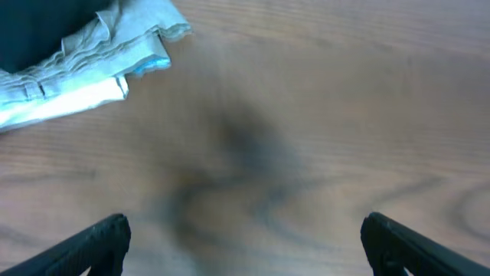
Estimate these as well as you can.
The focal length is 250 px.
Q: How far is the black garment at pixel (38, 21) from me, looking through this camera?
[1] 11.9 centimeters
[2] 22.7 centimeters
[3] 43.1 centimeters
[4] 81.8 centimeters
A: 2
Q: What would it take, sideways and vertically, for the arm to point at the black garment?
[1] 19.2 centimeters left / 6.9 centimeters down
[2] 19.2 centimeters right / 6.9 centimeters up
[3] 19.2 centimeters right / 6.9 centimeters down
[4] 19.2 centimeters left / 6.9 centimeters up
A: 4
